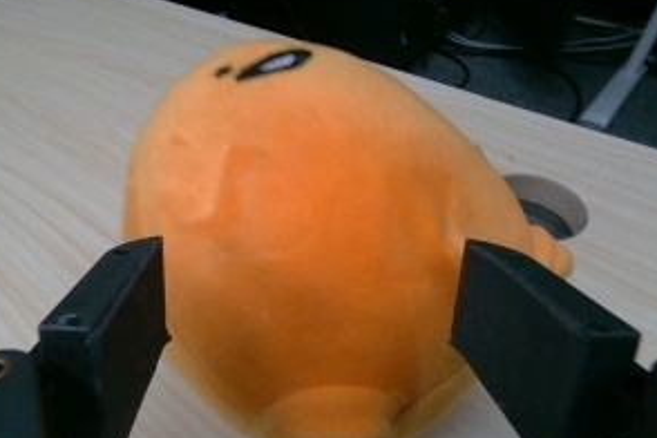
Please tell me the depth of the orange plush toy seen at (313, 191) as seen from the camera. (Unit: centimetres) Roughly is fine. That's 12 cm.
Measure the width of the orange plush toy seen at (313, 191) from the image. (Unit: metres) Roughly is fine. 0.12 m
